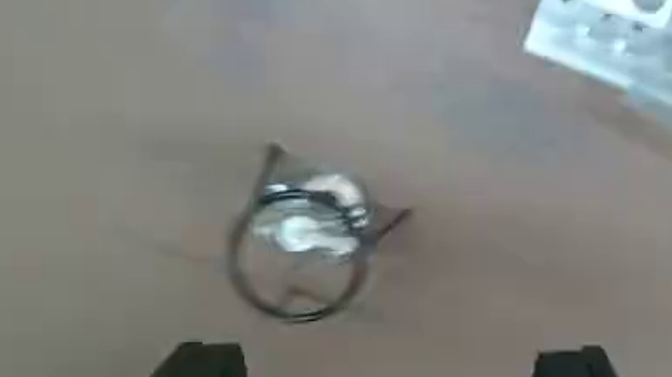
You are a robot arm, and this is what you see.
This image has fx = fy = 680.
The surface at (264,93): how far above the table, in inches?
roughly 0.0 inches
